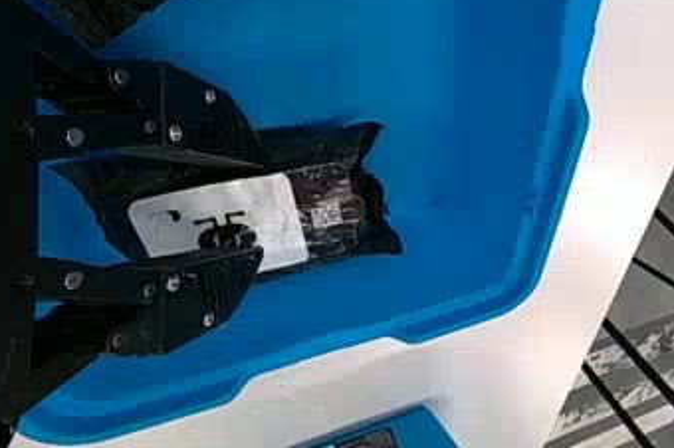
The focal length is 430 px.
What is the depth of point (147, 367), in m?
0.193
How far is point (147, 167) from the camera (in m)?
0.165
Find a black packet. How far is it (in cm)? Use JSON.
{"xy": [312, 155], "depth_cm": 19.4}
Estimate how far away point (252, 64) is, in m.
0.192
